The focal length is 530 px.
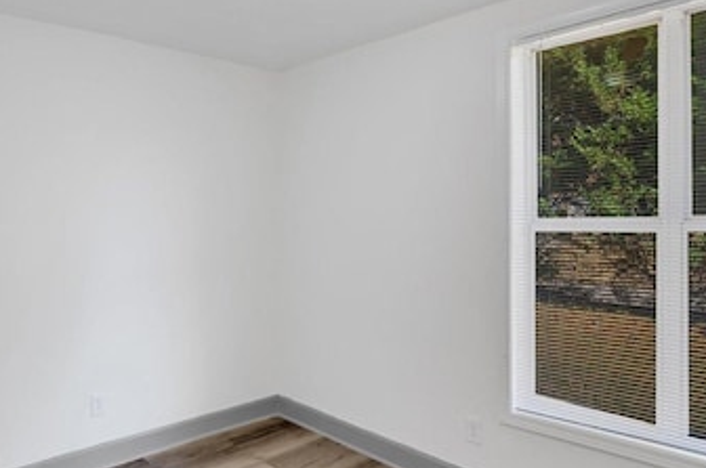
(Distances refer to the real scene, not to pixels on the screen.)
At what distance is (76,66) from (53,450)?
7.02 feet

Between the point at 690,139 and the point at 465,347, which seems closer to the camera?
the point at 690,139

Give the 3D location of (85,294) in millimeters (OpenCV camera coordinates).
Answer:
(-1540, 351, 2825)

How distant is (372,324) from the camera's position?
3.38m

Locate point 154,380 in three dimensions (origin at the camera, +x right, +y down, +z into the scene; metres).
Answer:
(-1.26, 0.92, 3.18)

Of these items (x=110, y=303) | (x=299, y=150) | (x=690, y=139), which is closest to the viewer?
(x=690, y=139)

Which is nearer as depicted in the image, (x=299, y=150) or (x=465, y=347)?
(x=465, y=347)

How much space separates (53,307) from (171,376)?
3.01ft

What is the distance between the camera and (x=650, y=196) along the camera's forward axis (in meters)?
2.53

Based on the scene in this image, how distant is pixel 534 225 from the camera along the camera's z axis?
284cm

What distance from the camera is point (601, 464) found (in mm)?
2573

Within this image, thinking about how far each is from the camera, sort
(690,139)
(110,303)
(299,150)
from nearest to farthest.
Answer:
(690,139), (110,303), (299,150)

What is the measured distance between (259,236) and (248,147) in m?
0.65

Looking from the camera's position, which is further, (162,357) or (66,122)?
(162,357)

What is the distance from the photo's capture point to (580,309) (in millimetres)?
2745

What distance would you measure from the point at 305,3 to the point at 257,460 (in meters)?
2.60

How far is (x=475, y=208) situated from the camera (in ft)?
9.53

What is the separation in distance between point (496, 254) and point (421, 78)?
1063mm

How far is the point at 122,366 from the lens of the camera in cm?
301

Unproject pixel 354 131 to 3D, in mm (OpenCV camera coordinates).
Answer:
(-24, -661, 3444)

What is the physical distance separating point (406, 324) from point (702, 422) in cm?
133

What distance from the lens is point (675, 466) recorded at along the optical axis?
239 centimetres

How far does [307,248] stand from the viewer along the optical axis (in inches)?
148
